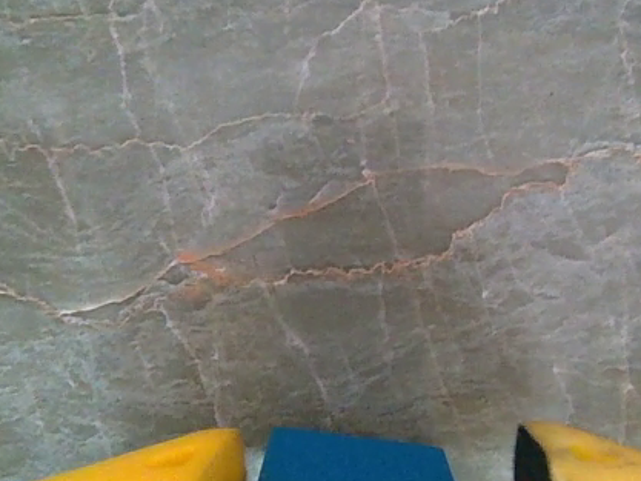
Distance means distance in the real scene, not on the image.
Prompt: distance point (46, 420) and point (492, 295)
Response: About 0.087 metres

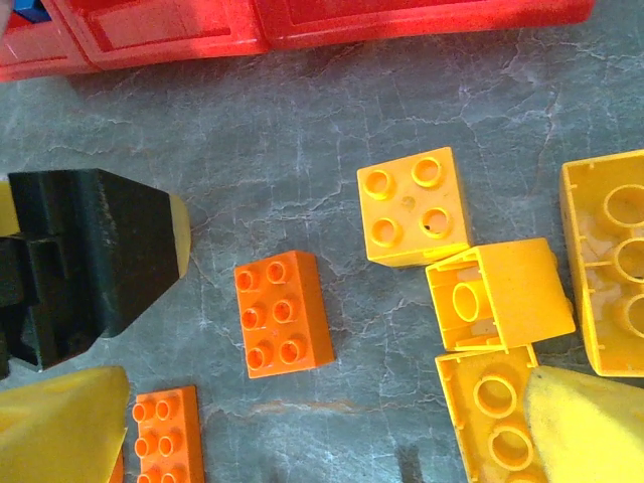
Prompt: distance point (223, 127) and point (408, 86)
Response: About 0.102 metres

